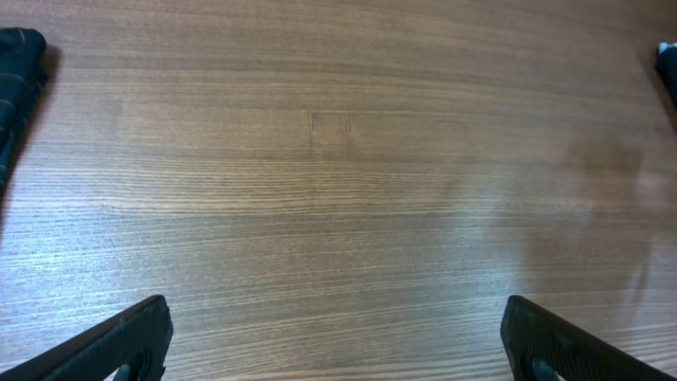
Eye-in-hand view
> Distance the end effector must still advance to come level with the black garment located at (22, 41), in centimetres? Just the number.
22
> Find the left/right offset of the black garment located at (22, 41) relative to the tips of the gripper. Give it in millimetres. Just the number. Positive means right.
-248
